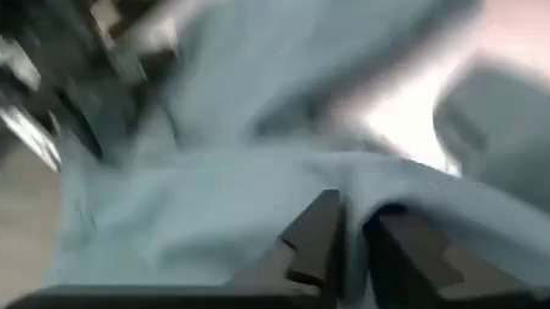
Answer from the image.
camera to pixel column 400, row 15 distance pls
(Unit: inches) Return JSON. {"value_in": 13.5}
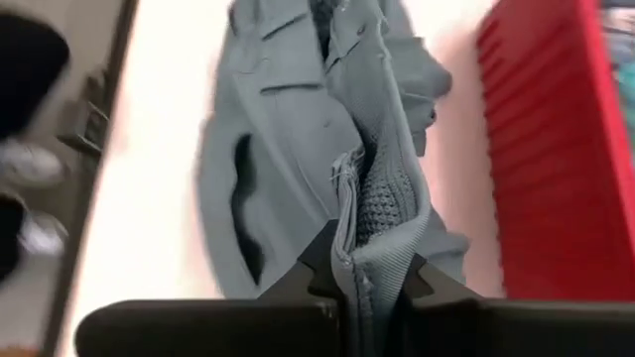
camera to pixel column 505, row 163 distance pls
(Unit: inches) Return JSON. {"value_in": 17.4}
